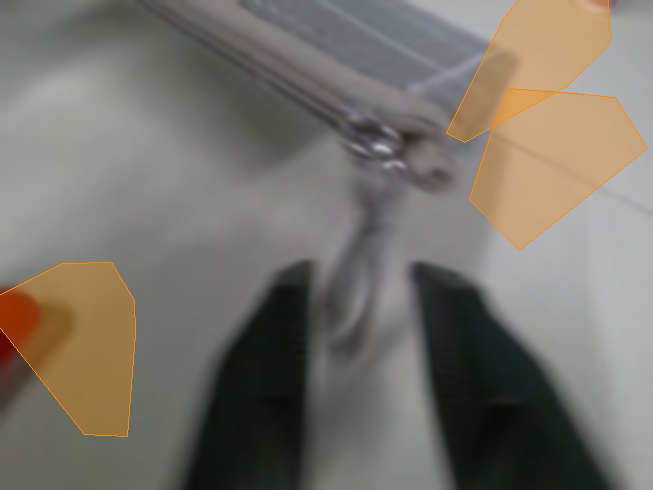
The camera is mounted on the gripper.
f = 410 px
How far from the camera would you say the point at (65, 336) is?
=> About 0.119 meters from the camera.
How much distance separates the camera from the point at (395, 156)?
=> 0.098 meters, roughly.
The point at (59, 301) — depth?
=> Looks like 0.125 meters.
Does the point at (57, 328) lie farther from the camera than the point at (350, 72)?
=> Yes
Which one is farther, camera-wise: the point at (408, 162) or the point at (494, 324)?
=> The point at (408, 162), I'd say.
